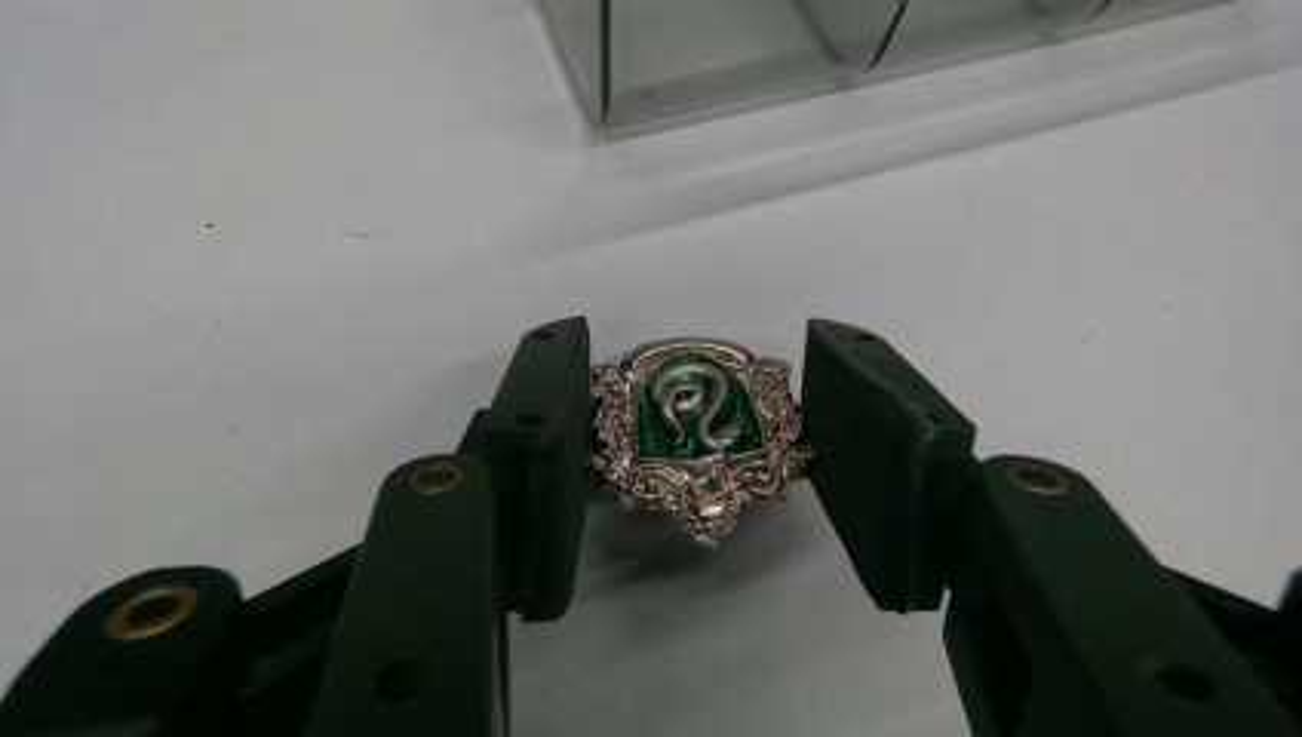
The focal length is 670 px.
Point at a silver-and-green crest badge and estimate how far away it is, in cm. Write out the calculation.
Location: (698, 437)
Edge pixels: (700, 339), (700, 545)
Size in the image = 545 - 339 = 206 px
True size: about 3.0 cm
Distance = focal length * true size / size in the image = 670 * 3.0 / 206 = 9.8 cm
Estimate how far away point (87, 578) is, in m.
0.101
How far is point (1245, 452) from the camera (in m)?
0.123
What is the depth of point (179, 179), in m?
0.132
